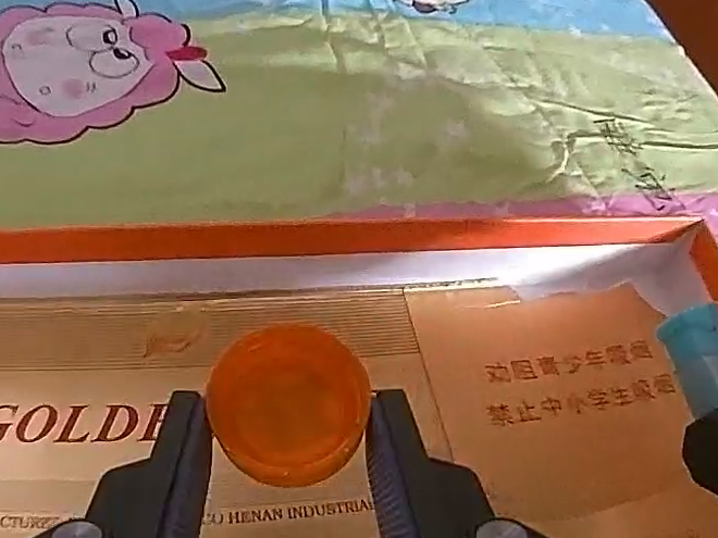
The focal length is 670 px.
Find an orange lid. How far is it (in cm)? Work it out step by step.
Position in the image: (288, 392)
Edge pixels: (288, 325), (288, 486)
Size in the image = 486 - 325 = 161 px
Real size ≈ 3.0 cm
Distance = focal length * real size / size in the image = 670 * 3.0 / 161 = 12.5 cm
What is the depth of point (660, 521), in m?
0.168
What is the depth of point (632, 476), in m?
0.178
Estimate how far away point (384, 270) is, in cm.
20.6
